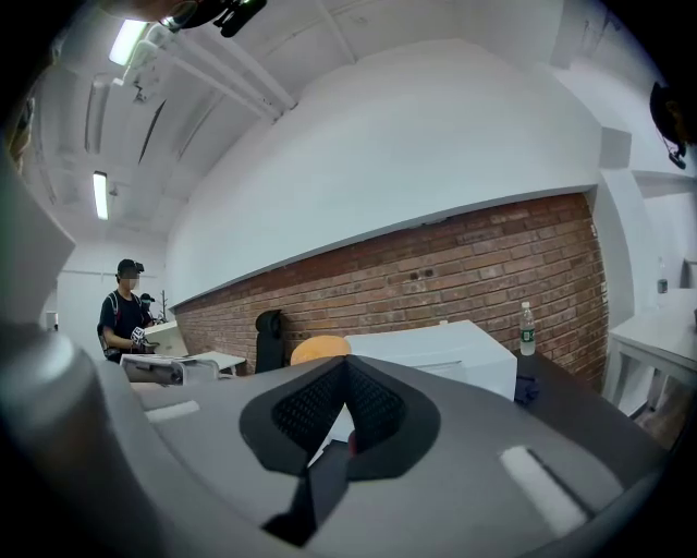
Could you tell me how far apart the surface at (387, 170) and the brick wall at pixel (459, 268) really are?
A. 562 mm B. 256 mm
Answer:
A. 562 mm
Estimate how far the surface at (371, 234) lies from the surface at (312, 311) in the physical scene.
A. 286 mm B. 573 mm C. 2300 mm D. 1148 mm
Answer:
B. 573 mm
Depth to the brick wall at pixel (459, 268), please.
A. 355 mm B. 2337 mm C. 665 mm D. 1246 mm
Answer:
C. 665 mm
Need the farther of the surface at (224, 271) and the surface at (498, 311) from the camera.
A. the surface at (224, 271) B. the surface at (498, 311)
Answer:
A. the surface at (224, 271)
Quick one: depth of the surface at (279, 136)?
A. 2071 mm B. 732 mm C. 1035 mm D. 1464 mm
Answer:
C. 1035 mm
